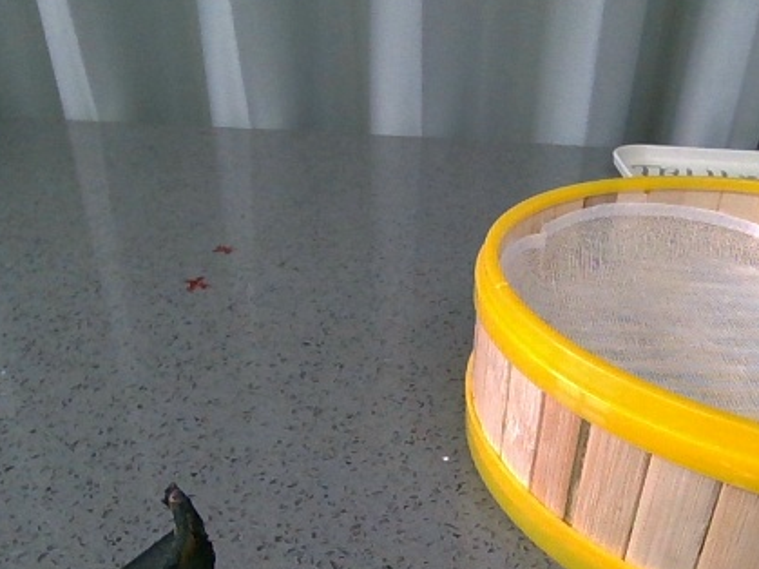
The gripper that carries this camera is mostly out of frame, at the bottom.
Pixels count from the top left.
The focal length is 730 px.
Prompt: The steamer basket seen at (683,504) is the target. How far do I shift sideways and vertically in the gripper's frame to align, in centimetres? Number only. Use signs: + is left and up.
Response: -5.1, -4.4

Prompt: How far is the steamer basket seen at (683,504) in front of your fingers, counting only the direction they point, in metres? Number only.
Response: 0.063

